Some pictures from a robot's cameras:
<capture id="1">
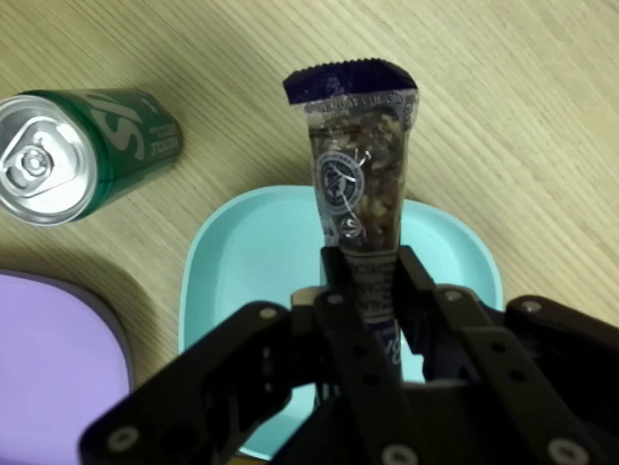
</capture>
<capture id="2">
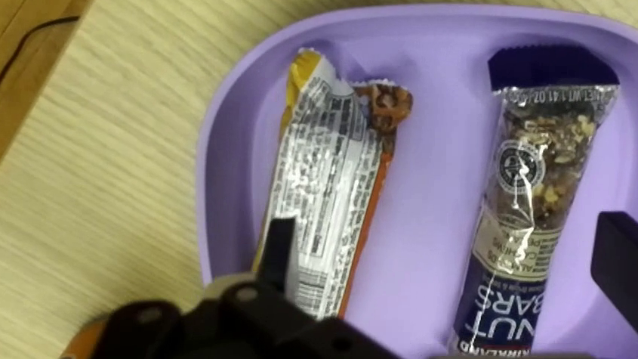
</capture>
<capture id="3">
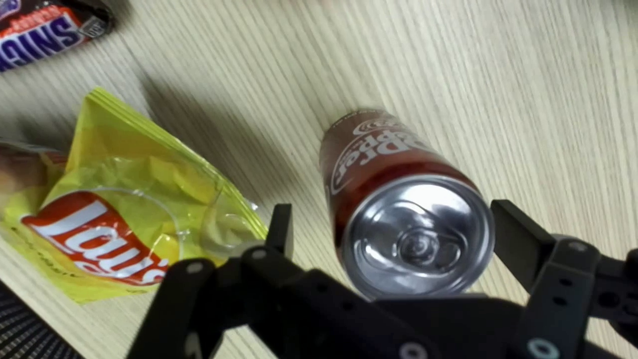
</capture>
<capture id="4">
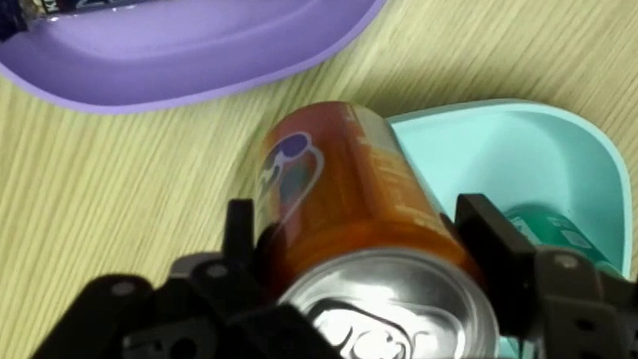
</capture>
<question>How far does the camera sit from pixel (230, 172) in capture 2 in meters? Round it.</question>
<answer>0.22</answer>
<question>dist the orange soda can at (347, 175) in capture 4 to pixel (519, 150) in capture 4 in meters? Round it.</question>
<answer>0.18</answer>
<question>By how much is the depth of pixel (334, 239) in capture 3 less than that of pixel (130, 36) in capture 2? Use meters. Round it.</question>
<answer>0.08</answer>
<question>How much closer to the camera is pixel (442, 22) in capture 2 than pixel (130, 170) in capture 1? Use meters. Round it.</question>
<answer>0.03</answer>
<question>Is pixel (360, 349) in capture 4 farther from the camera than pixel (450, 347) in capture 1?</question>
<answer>Yes</answer>
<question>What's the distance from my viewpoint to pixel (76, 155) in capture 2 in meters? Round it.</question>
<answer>0.24</answer>
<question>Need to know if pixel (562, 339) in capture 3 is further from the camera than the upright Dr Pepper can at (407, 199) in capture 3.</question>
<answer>No</answer>
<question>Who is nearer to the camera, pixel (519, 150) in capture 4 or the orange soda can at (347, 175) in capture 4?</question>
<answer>orange soda can at (347, 175) in capture 4</answer>
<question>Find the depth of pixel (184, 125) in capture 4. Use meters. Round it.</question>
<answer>0.28</answer>
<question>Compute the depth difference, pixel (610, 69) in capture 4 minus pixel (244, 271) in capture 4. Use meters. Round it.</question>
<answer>0.17</answer>
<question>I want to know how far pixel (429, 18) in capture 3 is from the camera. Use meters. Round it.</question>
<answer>0.20</answer>
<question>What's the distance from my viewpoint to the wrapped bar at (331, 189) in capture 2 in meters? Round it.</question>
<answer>0.20</answer>
